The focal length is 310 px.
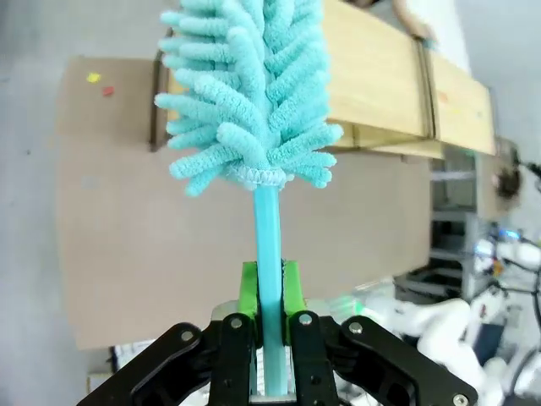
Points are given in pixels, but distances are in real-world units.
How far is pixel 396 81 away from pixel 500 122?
3.312m

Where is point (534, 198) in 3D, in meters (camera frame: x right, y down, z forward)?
(2.746, -0.099, 2.383)

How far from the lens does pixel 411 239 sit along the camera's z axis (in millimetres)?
1039

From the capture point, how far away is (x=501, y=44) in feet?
6.342

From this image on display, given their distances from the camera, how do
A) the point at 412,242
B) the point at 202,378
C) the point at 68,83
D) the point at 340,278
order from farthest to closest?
1. the point at 412,242
2. the point at 340,278
3. the point at 68,83
4. the point at 202,378

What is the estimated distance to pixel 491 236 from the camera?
1.867 meters

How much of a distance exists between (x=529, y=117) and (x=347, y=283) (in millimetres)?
3135

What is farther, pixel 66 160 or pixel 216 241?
pixel 216 241

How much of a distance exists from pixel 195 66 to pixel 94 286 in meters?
0.573

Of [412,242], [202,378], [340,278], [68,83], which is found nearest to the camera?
[202,378]

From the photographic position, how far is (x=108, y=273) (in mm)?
547

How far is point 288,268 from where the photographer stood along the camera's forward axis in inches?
5.40

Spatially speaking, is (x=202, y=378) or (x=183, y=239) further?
(x=183, y=239)

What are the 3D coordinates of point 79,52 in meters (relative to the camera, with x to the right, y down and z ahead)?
(-0.974, -0.782, 1.185)

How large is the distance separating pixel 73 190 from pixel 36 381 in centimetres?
135.0

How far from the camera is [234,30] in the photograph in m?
0.094

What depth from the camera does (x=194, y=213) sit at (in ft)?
2.101

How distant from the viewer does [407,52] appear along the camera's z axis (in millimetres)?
462

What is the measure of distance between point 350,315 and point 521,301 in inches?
95.55

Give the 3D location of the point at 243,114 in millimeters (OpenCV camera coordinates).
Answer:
(-10, -32, 102)

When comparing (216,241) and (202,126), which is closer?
(202,126)

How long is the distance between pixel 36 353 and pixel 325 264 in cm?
144.7

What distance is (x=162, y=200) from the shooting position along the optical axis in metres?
0.604
